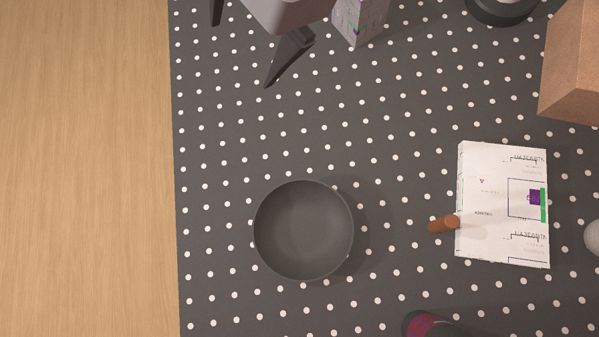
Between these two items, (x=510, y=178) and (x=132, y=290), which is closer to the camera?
(x=510, y=178)

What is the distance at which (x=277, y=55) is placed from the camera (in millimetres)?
236

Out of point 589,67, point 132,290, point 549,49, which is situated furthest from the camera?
point 132,290

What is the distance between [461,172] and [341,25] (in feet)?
1.09

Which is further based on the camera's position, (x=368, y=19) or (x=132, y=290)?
(x=132, y=290)

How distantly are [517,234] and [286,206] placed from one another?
35.3cm

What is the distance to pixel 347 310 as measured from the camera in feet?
1.71

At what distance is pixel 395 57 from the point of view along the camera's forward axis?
625 mm

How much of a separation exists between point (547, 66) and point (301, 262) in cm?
53.0

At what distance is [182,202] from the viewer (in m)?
0.58

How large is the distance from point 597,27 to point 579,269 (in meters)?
0.36

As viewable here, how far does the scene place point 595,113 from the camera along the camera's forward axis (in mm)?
528

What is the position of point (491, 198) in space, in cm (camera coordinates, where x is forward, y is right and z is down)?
(52.6, 29.6, 4.7)

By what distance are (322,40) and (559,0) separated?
44.2cm

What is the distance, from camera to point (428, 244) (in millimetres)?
536

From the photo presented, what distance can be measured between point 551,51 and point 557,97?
108mm

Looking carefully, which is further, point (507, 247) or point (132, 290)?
point (132, 290)

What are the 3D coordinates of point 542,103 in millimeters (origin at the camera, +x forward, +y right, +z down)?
(566, 404, -108)

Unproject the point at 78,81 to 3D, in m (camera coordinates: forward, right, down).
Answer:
(1.387, -0.899, -0.352)

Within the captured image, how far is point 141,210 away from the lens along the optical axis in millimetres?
1225

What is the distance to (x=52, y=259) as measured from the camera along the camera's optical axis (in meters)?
1.20

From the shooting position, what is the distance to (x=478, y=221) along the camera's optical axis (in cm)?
51.8

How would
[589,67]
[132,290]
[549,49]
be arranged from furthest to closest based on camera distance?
[132,290] > [549,49] > [589,67]
